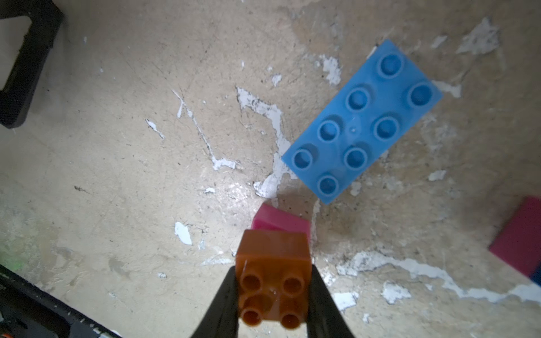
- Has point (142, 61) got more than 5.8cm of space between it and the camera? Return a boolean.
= true
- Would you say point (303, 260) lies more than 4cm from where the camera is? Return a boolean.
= true
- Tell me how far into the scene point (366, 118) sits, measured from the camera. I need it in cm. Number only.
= 8.3
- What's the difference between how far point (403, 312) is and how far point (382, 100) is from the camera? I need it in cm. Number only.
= 3.5
